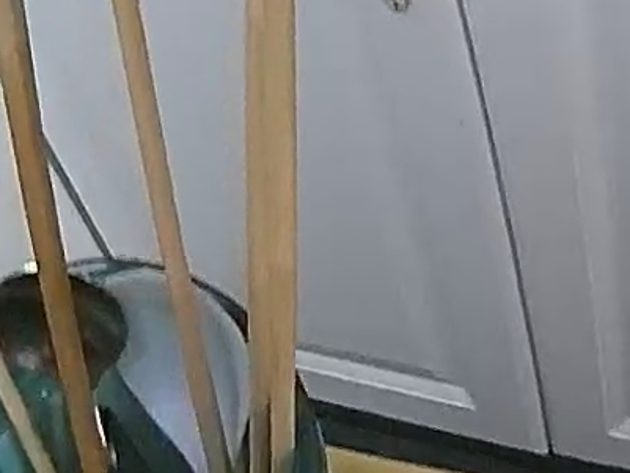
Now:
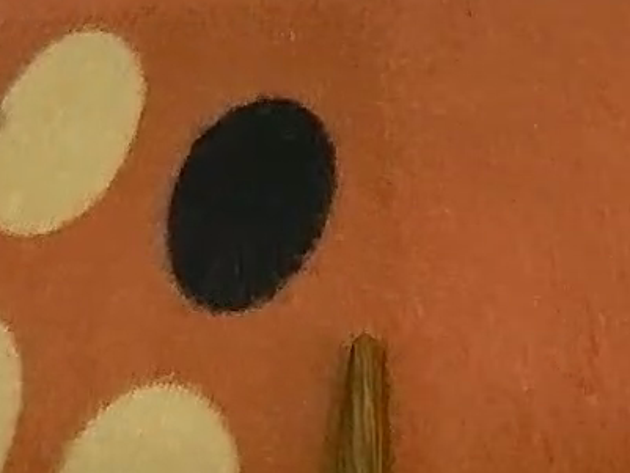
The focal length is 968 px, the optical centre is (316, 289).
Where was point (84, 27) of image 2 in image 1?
out of view
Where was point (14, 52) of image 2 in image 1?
out of view
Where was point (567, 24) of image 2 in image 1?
out of view
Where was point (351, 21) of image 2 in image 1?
out of view
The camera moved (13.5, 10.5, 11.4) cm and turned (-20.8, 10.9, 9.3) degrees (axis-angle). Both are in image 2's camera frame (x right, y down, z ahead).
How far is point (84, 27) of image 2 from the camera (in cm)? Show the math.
Match in image 1: out of view, so can't triangulate
Depth by eye ~ 17.6 cm
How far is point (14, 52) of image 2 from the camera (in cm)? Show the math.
Match in image 1: out of view, so can't triangulate
Depth by eye ~ 17.8 cm
